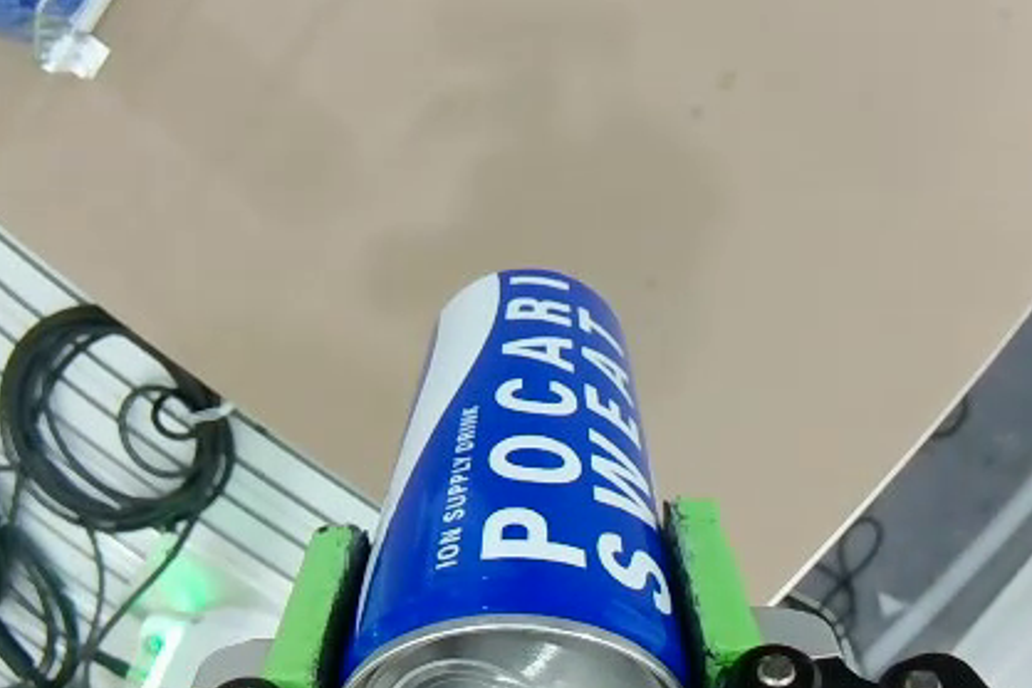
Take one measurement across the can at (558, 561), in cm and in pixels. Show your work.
Physical span ≈ 4.3 cm
Opposite edges: (365, 586), (665, 548)
Span in the image = sqrt((665 - 365)^2 + (586 - 548)^2) = 302 px
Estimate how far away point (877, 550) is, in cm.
153.2
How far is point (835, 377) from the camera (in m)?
0.473
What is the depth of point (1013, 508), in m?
1.541
